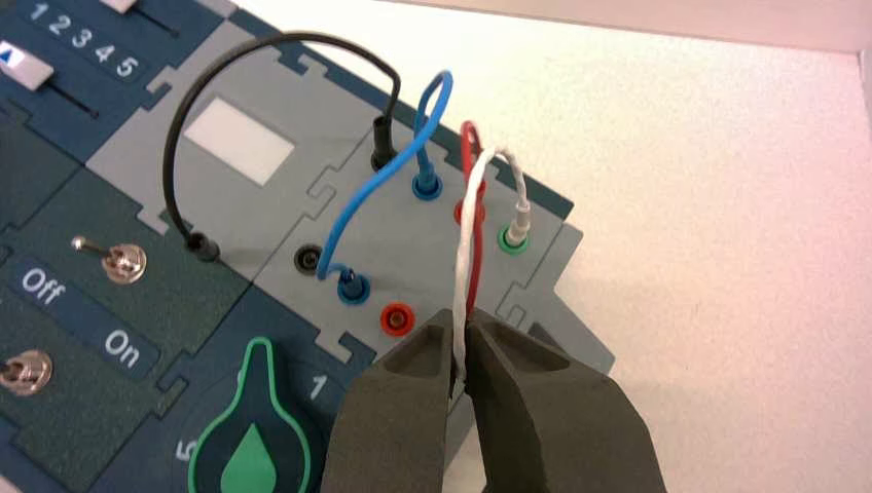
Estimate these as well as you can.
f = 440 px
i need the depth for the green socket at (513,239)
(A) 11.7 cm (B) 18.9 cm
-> B
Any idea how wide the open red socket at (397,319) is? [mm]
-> 15 mm
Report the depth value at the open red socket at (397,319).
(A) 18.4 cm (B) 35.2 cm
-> A
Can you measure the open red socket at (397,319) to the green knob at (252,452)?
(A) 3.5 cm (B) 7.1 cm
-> B
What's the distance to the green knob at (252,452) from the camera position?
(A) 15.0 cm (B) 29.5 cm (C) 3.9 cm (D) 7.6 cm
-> A
